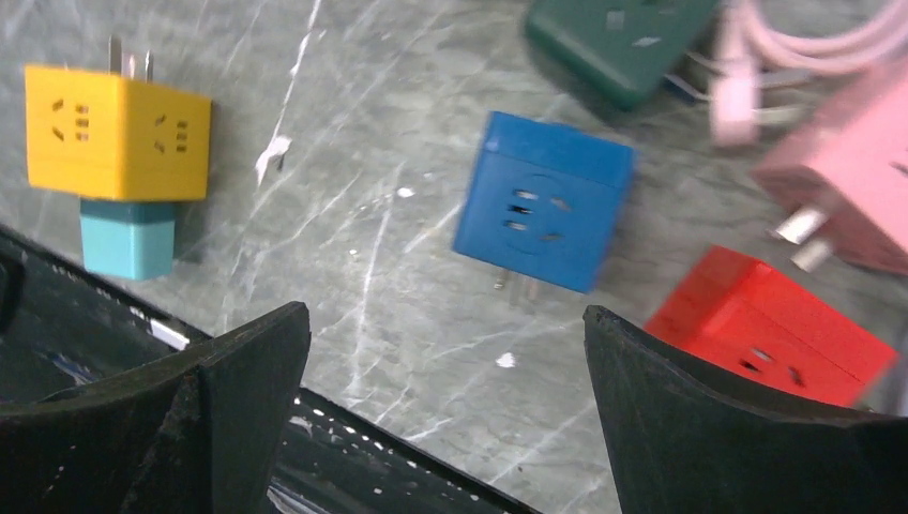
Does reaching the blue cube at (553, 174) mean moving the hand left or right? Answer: right
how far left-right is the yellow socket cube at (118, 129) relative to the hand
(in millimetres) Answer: left 157 millimetres
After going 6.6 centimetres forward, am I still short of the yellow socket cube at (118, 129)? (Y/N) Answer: Y
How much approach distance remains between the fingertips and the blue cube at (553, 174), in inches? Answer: approx. 2.2 inches
